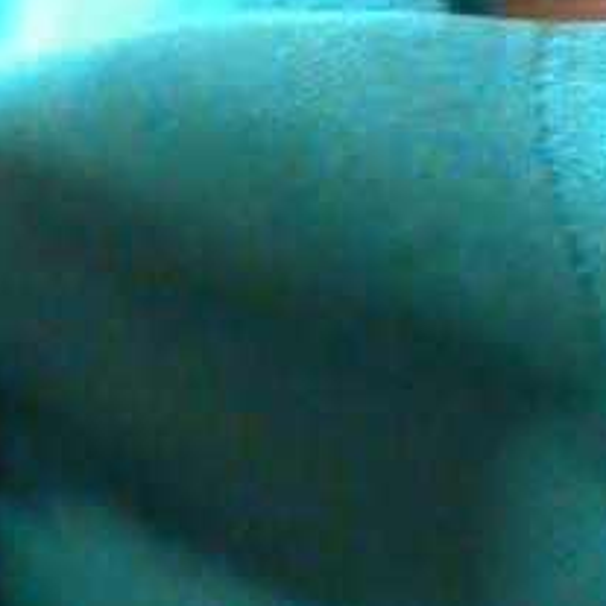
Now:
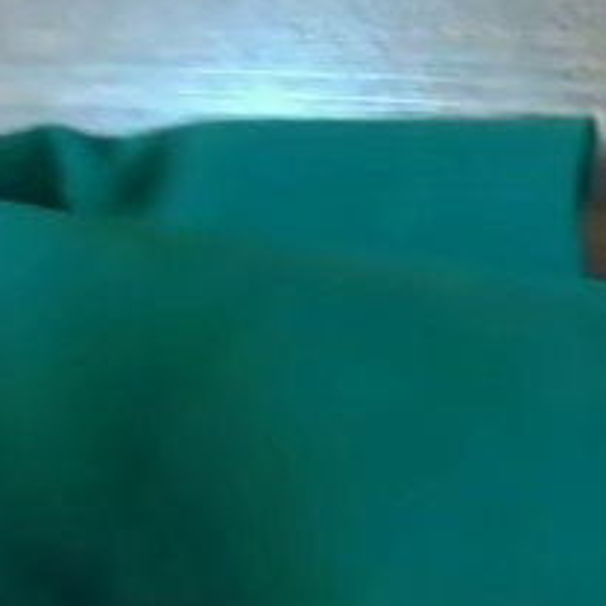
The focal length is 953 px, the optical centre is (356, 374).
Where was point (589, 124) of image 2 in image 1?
out of view
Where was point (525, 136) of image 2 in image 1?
out of view
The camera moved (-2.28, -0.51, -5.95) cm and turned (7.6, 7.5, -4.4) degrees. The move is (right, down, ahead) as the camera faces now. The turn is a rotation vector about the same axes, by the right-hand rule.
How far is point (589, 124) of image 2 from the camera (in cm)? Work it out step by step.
Same point in image 1: out of view, so can't triangulate
Depth ~ 16.5 cm
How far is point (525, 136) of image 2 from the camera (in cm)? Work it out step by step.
Same point in image 1: out of view, so can't triangulate
Depth ~ 17.2 cm
